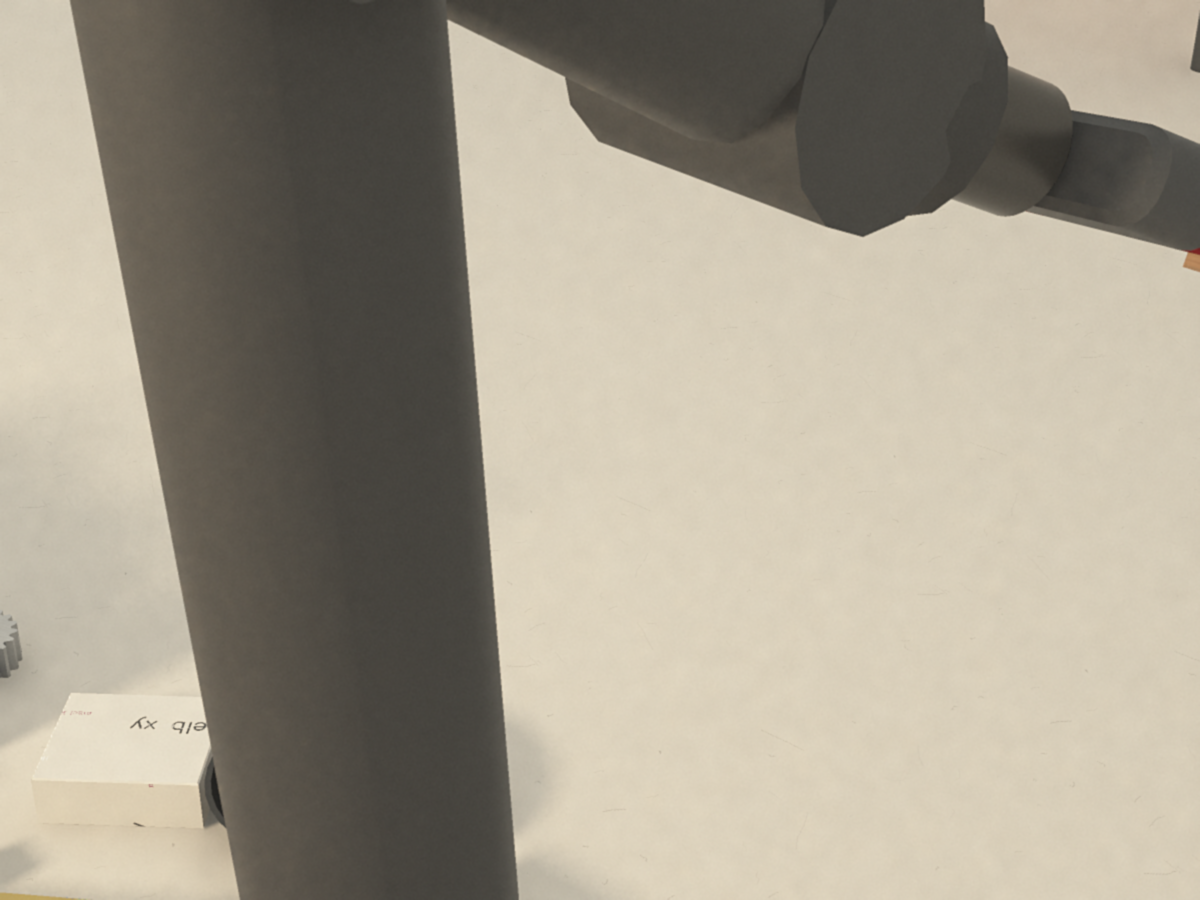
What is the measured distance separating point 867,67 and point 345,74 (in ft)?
0.85

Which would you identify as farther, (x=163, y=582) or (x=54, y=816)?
(x=163, y=582)

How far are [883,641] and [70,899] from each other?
467mm

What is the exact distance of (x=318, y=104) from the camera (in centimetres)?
34.8

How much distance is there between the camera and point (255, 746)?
43.2cm

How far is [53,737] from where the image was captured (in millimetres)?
945

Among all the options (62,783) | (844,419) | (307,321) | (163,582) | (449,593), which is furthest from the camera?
(844,419)

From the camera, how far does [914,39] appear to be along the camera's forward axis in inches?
22.93

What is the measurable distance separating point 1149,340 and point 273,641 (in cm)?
111.2

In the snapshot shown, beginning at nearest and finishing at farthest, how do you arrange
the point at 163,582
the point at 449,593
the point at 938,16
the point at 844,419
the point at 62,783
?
1. the point at 449,593
2. the point at 938,16
3. the point at 62,783
4. the point at 163,582
5. the point at 844,419

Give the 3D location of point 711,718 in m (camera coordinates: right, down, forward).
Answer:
(0.059, 0.142, 1.009)

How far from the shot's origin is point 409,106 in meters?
0.36

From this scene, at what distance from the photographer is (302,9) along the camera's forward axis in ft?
1.11

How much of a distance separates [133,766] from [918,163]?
0.52m

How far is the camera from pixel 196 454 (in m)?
0.39

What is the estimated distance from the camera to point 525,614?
1091 mm

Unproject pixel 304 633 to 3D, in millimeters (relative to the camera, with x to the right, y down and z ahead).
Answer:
(-63, 39, 409)

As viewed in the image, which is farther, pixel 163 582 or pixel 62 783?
pixel 163 582

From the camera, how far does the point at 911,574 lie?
1.13 m

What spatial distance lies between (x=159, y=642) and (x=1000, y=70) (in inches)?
24.59

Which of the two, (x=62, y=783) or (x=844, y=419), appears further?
(x=844, y=419)

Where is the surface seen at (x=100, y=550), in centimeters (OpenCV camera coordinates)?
(-30.0, 6.0, 114.6)

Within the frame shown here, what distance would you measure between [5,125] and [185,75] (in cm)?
153.4
